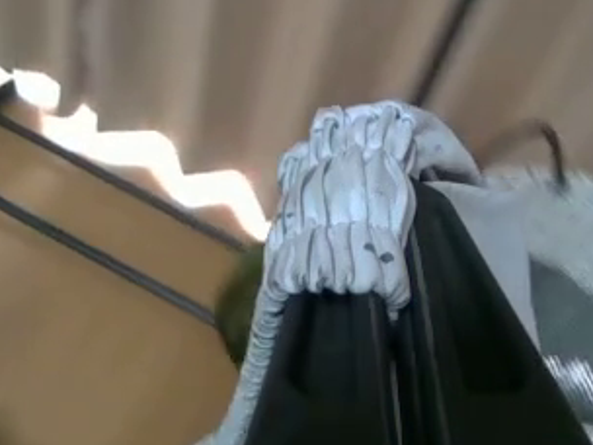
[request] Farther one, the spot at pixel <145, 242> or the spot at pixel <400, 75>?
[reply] the spot at pixel <145, 242>
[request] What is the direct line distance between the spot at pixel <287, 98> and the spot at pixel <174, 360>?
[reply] 45.1 cm
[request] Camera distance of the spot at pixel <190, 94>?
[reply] 109.9 cm
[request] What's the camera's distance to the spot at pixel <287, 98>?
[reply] 103.5 cm
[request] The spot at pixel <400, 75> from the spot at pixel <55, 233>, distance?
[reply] 61.8 cm
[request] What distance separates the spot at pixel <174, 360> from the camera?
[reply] 98.5 cm
